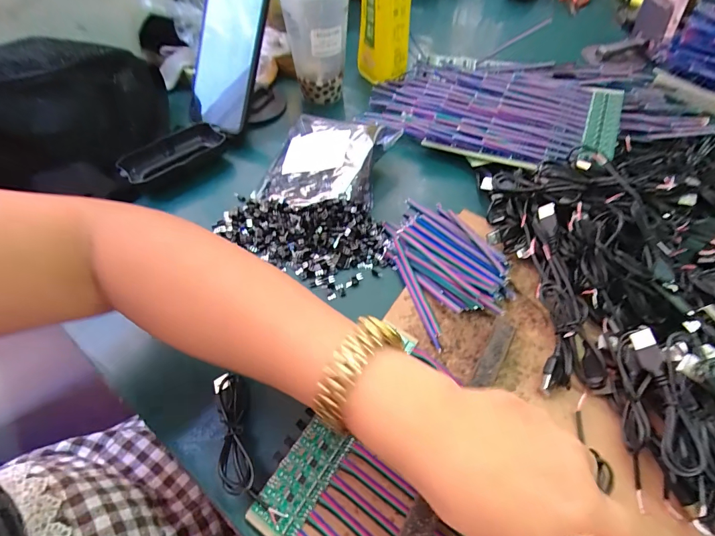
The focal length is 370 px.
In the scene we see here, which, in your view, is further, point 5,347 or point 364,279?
point 5,347

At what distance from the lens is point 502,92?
457mm

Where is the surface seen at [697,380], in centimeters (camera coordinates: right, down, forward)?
(21.4, 7.1, 23.4)

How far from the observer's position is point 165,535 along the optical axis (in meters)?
0.312

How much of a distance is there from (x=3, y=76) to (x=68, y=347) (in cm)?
47.8

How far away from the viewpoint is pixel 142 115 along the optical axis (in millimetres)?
460

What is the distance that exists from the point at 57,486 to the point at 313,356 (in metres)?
0.280

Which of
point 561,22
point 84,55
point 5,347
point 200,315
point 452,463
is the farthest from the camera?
point 561,22

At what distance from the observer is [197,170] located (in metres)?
0.407

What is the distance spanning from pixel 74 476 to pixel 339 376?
290mm

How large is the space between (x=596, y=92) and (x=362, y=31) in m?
0.301

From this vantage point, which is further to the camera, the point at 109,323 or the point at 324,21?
the point at 324,21

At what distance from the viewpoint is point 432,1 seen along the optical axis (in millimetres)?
727

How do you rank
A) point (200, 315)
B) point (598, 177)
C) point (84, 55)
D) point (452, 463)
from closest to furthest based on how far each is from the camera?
point (452, 463) → point (200, 315) → point (598, 177) → point (84, 55)

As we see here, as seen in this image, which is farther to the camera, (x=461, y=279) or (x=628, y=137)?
(x=628, y=137)

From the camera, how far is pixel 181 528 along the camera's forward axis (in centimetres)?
32.2

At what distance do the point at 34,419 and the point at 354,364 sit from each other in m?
0.827

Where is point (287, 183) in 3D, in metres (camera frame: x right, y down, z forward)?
(-0.072, -0.086, 0.379)

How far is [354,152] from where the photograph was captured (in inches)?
14.49

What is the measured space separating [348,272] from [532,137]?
10.22 inches

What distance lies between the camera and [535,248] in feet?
1.082

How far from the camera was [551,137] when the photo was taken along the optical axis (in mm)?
411

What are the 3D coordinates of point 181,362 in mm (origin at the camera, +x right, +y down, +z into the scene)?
(-146, 79, 310)
